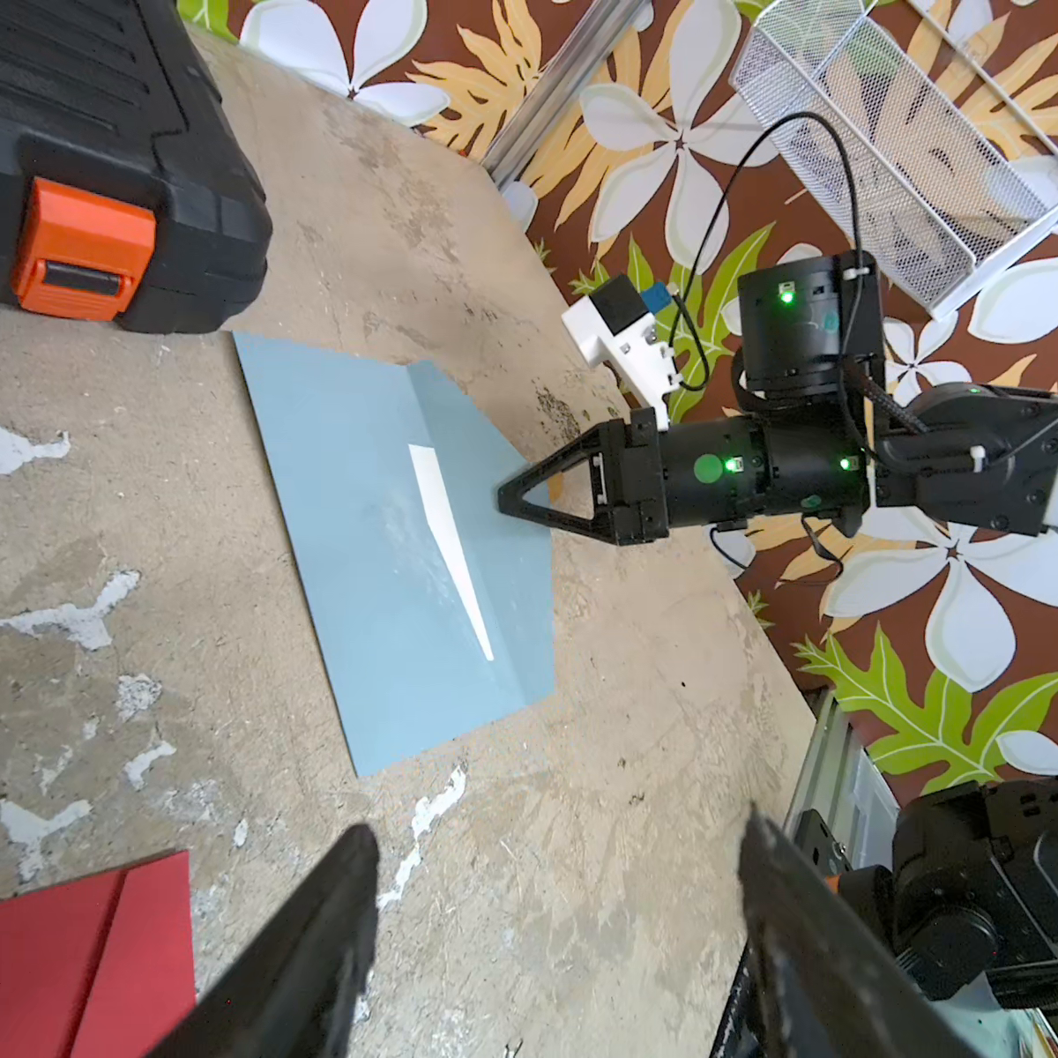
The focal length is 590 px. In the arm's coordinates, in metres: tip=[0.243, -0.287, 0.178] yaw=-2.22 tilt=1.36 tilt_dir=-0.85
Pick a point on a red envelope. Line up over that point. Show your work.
Red envelope: at (60, 972)
Going straight down, the gripper lands at: (189, 1011)
Gap right in the picture ≈ -0.037 m
Gap up in the picture ≈ 0.004 m
Picture right, in the arm's axes = (cos(yaw), sin(yaw)) = (cos(-2.22), sin(-2.22)) = (-0.605, -0.797)
Picture up, in the arm's axes = (-sin(yaw), cos(yaw)) = (0.797, -0.605)
Move = gap right * picture right + gap up * picture up = -0.037 * (-0.605, -0.797) + 0.004 * (0.797, -0.605) = (0.026, 0.027) m
New position = tip + move = (0.243, -0.287) + (0.026, 0.027) = (0.269, -0.260) m
Length of the move = sqrt(0.026^2 + 0.027^2) = 0.037 m
Already lined up (within 0.02 m)? 0.037 >= 0.02, so no
